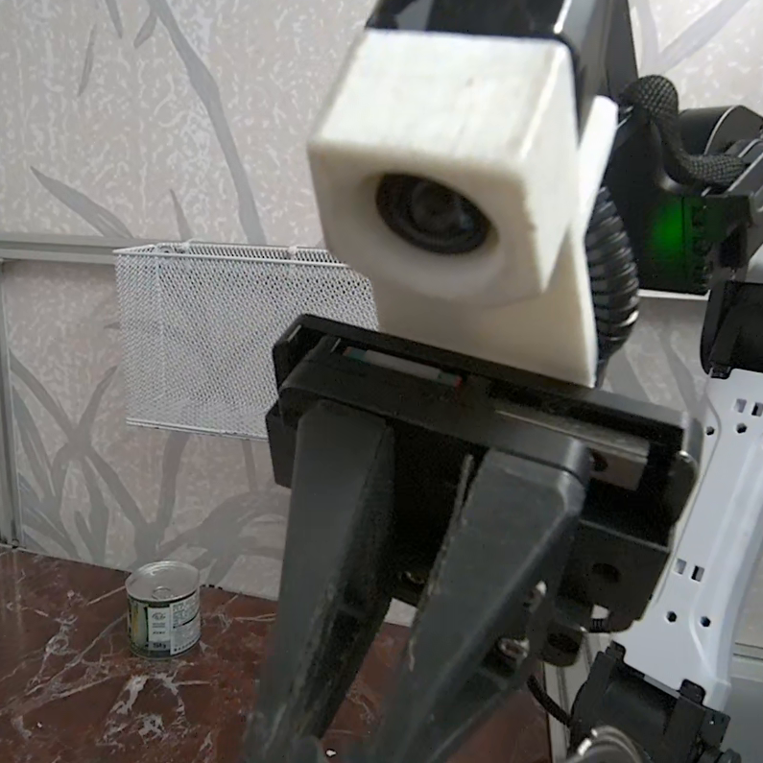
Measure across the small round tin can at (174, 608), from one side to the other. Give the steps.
Physical span: about 6.8 cm
Opposite edges: (129, 608), (199, 608)
Apparent span = 199 - 129 = 70 px
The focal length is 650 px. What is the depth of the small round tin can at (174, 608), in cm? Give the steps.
Depth = focal length * physical span / apparent span = 650 * 6.8 / 70 = 63.1 cm
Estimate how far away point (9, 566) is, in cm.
79.7
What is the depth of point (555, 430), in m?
0.143
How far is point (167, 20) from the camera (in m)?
0.724
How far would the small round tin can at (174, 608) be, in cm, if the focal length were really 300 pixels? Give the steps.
Depth = focal length * physical span / apparent span = 300 * 6.8 / 70 = 29.1 cm
